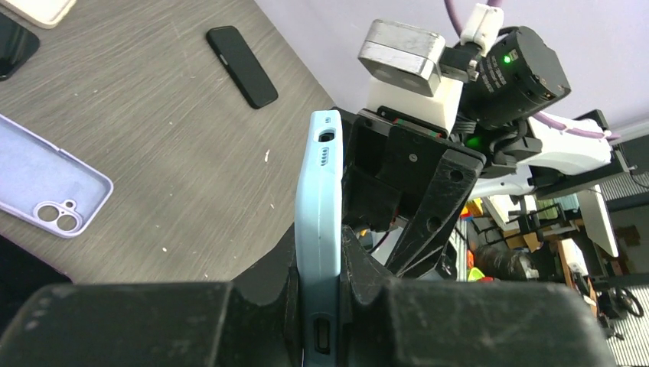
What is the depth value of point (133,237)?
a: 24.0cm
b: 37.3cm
b
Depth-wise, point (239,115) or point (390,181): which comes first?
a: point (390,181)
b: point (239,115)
a
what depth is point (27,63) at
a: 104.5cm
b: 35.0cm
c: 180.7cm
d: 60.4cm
b
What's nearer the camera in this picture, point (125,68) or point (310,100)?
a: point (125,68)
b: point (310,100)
a
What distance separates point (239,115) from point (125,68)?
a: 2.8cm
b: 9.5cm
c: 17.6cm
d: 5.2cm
c
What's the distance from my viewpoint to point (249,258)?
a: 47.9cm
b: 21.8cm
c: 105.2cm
a
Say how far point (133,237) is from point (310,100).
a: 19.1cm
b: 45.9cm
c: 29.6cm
b
